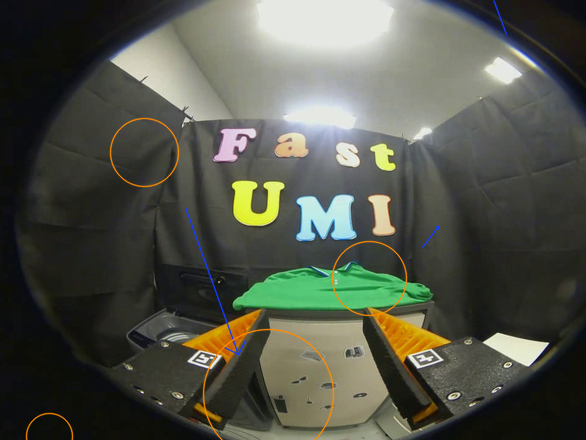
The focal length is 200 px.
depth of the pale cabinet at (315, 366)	30.1 centimetres
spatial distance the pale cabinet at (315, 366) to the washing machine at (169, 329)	56.7 centimetres
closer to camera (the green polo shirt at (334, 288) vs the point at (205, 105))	the green polo shirt at (334, 288)
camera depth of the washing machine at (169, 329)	52.1 centimetres
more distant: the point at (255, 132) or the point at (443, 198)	the point at (255, 132)
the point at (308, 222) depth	117.5 centimetres
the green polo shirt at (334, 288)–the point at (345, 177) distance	95.7 centimetres
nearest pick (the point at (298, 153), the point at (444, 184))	the point at (444, 184)
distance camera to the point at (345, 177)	122.8 centimetres
